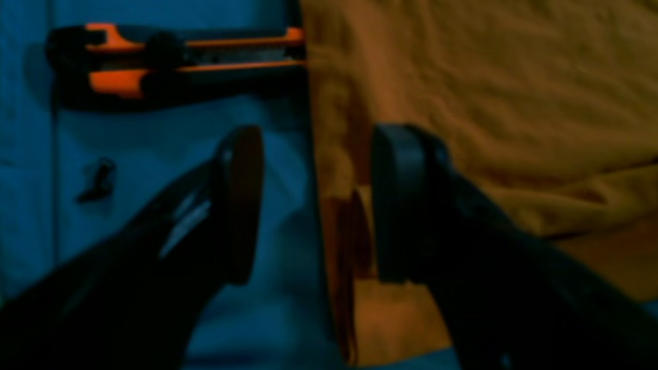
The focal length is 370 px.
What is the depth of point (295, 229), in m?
0.21
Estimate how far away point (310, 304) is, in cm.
20.8
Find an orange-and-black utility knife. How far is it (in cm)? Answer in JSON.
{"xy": [131, 68], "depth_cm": 19.5}
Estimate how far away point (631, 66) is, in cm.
25.1
